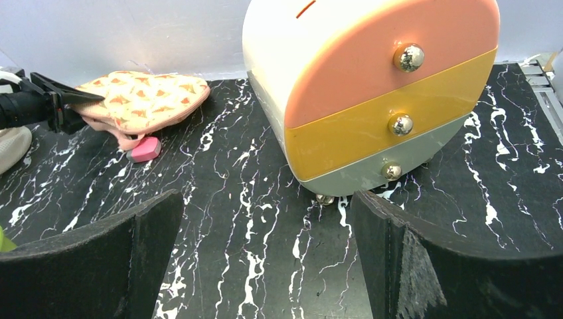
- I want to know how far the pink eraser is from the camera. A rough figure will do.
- 50 centimetres
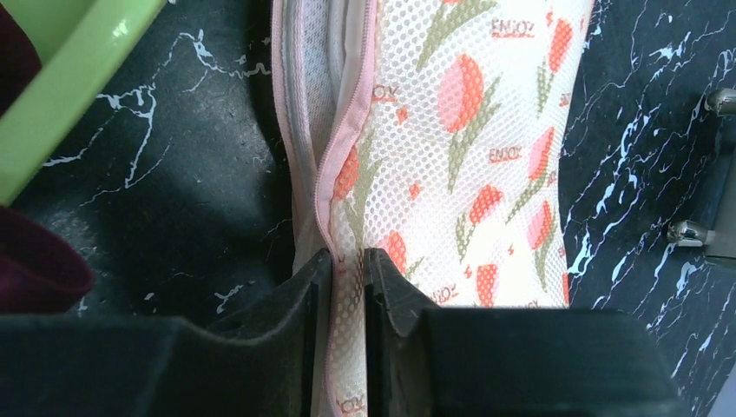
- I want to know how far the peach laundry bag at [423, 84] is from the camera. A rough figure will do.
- 14 centimetres
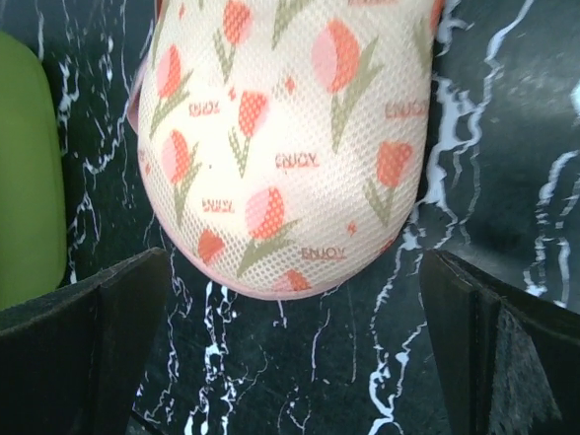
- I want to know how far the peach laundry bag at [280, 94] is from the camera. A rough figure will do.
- 20 centimetres
